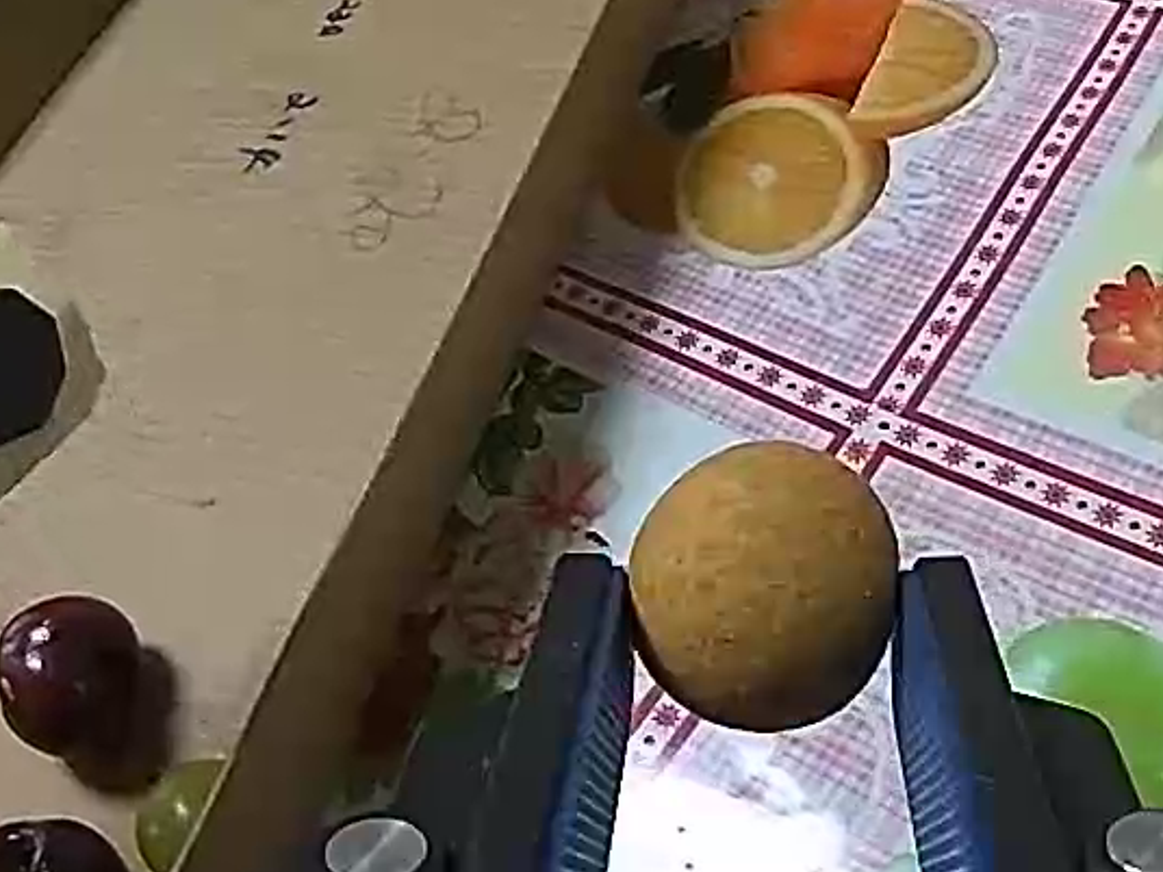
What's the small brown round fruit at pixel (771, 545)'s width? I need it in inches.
0.9
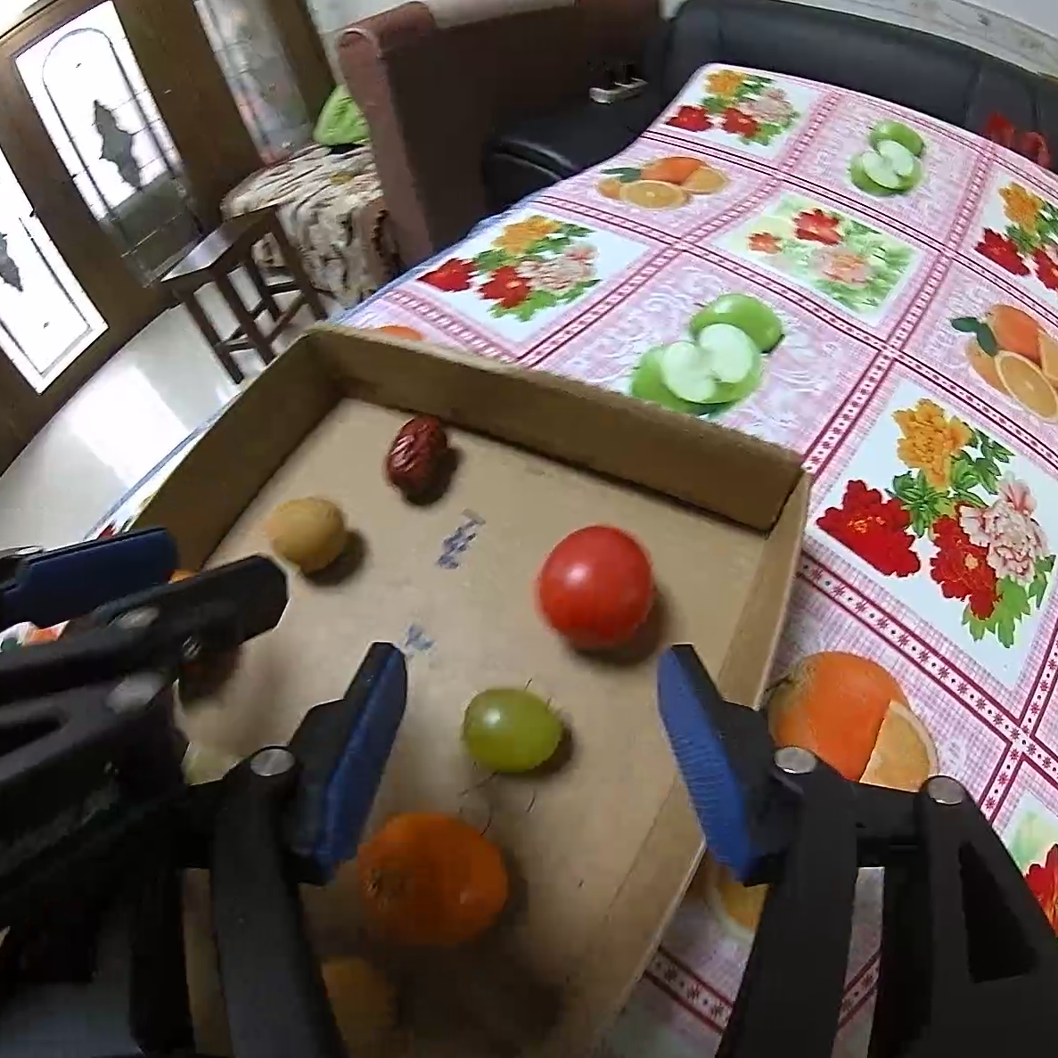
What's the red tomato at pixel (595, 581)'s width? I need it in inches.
1.2
